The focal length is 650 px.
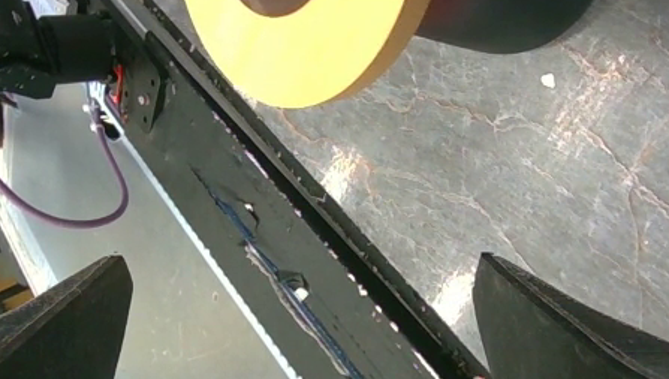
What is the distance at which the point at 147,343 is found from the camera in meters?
0.704

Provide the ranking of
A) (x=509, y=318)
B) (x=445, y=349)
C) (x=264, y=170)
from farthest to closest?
(x=264, y=170) > (x=445, y=349) > (x=509, y=318)

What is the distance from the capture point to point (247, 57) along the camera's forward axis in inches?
8.84

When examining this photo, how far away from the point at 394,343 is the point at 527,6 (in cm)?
23.1

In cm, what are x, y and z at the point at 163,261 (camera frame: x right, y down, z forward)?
(-17.0, 7.1, 63.3)

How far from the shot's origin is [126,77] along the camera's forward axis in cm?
59.3

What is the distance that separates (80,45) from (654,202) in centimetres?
48.4

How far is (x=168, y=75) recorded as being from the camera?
55.2cm

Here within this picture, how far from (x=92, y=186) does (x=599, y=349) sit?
71.6cm

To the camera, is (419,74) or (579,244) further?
(419,74)

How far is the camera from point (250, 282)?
20.34 inches

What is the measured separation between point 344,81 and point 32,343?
121 mm

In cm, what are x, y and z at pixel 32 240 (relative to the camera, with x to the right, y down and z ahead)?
(-46.2, 7.8, 96.2)

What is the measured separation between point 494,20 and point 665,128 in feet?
0.273

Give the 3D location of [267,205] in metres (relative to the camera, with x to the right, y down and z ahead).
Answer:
(-0.051, 0.012, 0.484)

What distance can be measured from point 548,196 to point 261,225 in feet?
0.791

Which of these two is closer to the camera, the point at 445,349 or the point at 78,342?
the point at 78,342

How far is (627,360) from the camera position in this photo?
8.7cm

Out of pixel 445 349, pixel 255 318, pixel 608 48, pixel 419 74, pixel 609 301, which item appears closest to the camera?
pixel 608 48

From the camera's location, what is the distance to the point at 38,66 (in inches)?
21.03

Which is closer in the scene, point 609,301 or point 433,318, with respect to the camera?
point 609,301

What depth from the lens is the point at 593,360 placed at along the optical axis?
0.090 metres

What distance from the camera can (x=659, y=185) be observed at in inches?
10.77
